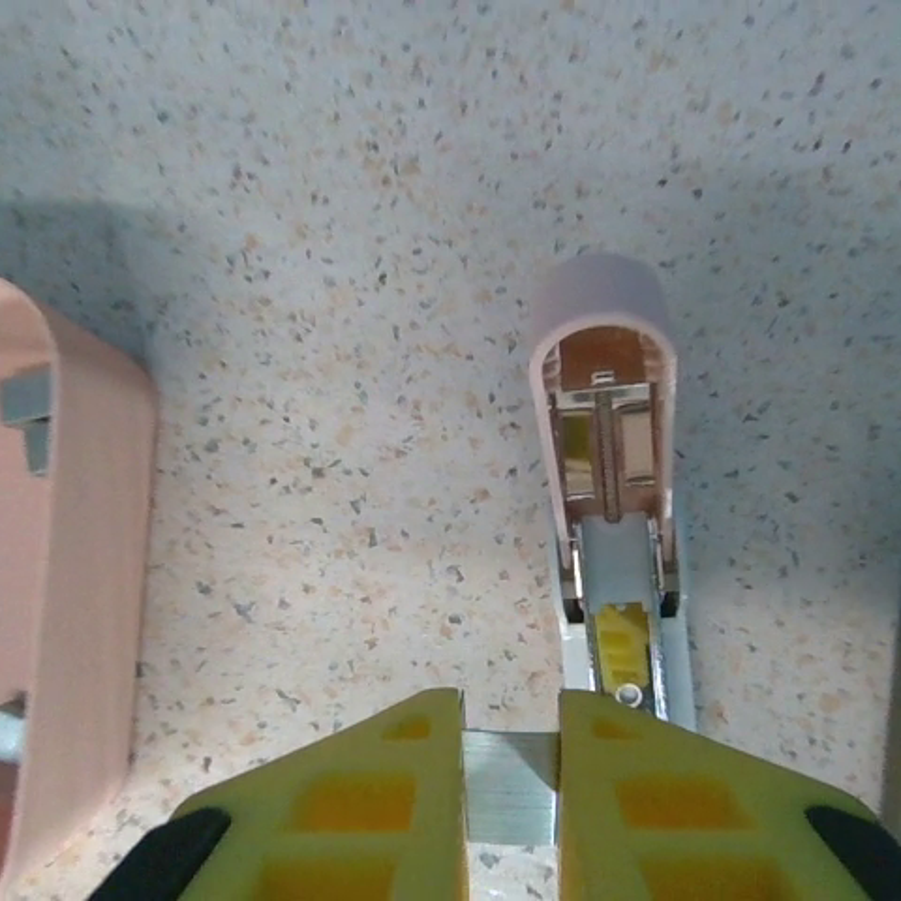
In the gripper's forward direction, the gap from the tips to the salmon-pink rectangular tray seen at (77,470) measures 6 cm.
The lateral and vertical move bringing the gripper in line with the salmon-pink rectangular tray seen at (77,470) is 9 cm left and 0 cm up.
